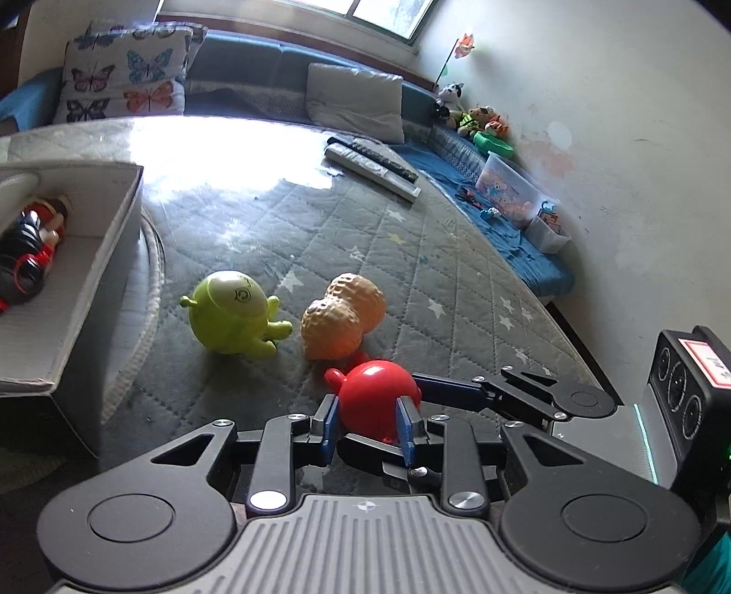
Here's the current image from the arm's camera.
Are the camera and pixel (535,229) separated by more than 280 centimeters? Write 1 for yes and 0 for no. 0
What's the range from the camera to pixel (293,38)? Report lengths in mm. Looks like 1530 millimeters.
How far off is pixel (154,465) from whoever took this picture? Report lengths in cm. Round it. That's 6 centimeters.
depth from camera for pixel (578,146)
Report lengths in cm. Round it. Roughly 148 centimeters from the viewpoint.
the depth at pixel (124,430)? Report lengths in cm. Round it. Roughly 14 centimeters from the viewpoint.
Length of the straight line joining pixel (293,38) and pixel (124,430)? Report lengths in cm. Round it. My estimate is 231 centimeters.
